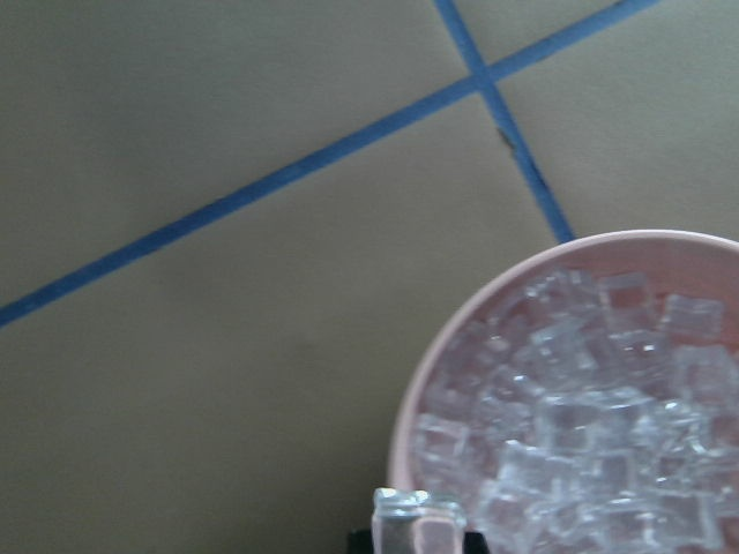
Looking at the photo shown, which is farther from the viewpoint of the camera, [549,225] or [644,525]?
[549,225]

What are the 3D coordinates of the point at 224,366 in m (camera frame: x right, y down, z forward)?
(-0.083, 0.052, 0.302)

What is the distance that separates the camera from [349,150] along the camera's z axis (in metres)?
0.303

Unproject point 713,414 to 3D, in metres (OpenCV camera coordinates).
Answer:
(0.148, 0.061, 0.231)

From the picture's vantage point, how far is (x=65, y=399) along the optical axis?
30.4 cm

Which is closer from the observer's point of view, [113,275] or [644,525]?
[644,525]

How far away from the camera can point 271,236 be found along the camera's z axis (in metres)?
0.303

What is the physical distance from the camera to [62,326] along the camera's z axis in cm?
30.5

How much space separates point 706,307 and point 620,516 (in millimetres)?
101

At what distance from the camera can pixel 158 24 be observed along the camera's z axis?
1.009ft

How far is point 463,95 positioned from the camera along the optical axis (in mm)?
302

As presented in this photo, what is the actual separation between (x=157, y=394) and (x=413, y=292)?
15.6 cm

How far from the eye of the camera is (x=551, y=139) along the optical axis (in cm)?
30.0

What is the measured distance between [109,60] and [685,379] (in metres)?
0.344

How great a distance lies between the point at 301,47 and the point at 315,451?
0.752 feet

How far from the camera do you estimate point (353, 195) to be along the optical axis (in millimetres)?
302

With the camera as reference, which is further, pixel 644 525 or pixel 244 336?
pixel 244 336

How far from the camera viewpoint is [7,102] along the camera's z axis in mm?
309

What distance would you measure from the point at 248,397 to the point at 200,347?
0.039m

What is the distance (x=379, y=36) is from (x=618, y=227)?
0.173 m

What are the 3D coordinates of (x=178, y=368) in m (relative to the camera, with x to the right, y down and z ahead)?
(-0.109, 0.053, 0.302)
